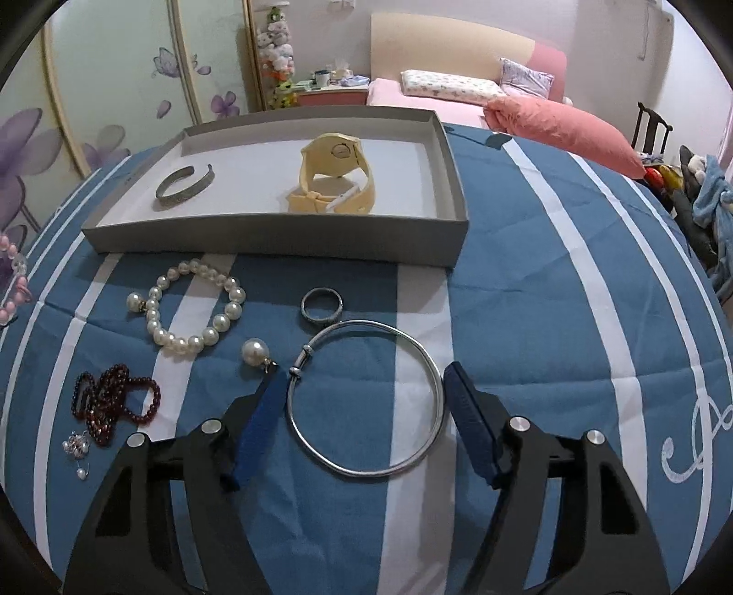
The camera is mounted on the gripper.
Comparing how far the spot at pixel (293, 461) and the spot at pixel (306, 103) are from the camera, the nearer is the spot at pixel (293, 461).
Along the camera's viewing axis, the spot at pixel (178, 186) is 232 millimeters out.
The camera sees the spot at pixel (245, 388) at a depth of 117 millimeters.
